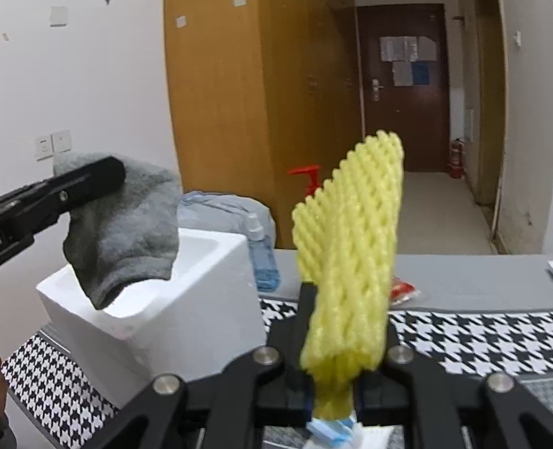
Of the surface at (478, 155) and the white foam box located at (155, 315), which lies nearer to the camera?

the white foam box located at (155, 315)

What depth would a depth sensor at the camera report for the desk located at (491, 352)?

1.0 feet

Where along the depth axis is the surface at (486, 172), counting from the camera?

7.7 feet

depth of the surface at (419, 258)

1.8 feet

